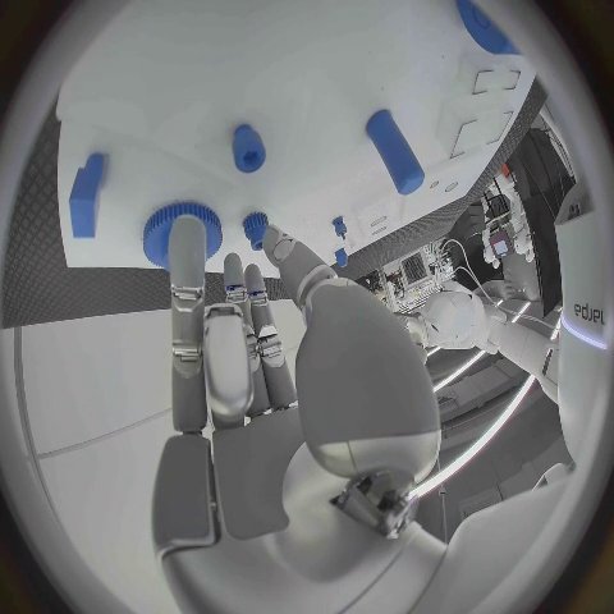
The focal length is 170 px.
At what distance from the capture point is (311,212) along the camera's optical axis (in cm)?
16.4

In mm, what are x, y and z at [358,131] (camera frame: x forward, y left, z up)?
(77, -33, 82)

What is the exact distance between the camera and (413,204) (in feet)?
0.667

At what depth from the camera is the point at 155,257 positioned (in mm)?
100

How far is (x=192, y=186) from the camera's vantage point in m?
0.083

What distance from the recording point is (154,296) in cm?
18.4

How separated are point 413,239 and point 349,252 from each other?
0.254 meters

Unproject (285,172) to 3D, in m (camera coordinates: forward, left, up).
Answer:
(0.100, 0.010, 0.071)

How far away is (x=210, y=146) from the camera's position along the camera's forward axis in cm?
6.2

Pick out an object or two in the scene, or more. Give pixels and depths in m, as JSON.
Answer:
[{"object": "blue gear", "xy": [159, 236], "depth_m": 0.088}]

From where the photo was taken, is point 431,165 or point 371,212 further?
point 371,212

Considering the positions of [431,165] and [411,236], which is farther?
[411,236]

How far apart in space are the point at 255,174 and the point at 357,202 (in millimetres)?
123

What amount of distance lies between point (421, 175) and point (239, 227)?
13.9 centimetres

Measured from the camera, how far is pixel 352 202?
169 millimetres

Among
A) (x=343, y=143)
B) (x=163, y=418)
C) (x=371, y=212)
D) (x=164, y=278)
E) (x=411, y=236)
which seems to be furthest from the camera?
(x=163, y=418)

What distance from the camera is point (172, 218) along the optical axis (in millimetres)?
87

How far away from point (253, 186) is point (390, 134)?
3.48 inches
